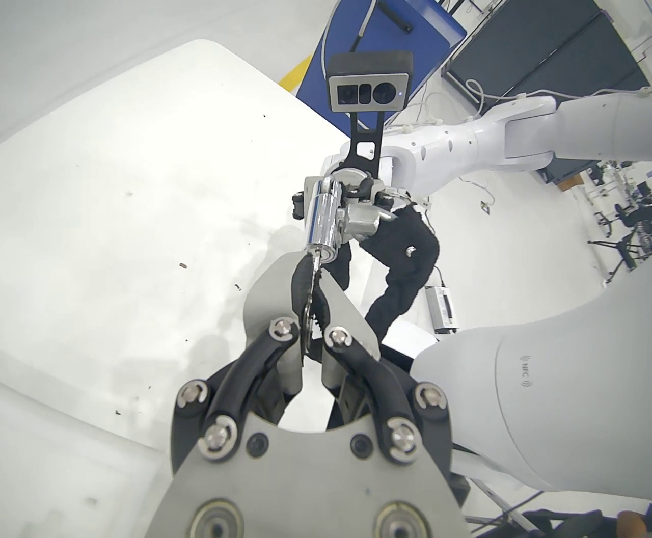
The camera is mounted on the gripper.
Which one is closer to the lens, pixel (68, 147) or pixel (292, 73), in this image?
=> pixel (68, 147)
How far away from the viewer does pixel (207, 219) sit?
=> 386 mm
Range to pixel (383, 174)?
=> 326 mm
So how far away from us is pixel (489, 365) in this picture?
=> 319 mm
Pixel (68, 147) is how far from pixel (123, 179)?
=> 92 mm
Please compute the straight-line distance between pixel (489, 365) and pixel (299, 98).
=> 1270 mm
